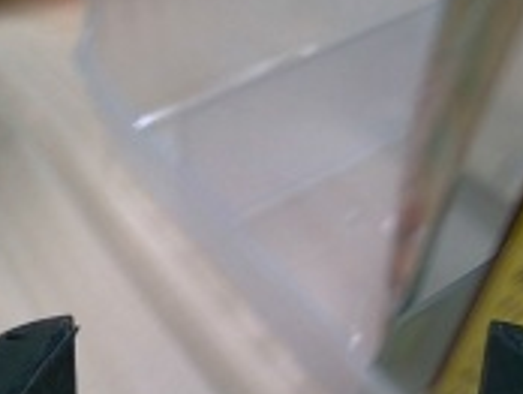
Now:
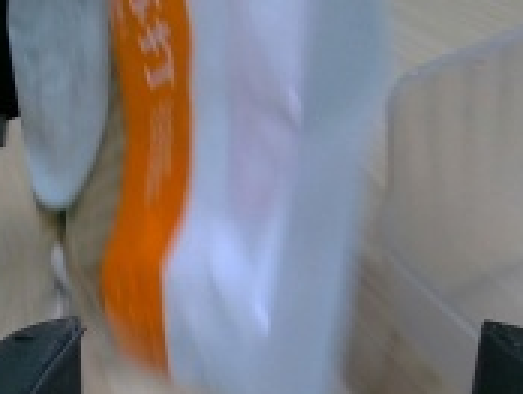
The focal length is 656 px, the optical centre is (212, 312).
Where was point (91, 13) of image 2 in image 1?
out of view
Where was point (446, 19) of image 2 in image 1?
out of view
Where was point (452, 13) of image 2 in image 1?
out of view
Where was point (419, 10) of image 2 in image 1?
out of view
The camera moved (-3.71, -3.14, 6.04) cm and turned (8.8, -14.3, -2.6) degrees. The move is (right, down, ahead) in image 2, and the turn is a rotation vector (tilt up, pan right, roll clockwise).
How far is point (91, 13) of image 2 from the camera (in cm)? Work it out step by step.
Match in image 1: out of view, so can't triangulate
Estimated depth: about 16.8 cm
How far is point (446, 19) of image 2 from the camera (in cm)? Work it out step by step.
Match in image 1: out of view, so can't triangulate
Estimated depth: about 44.2 cm
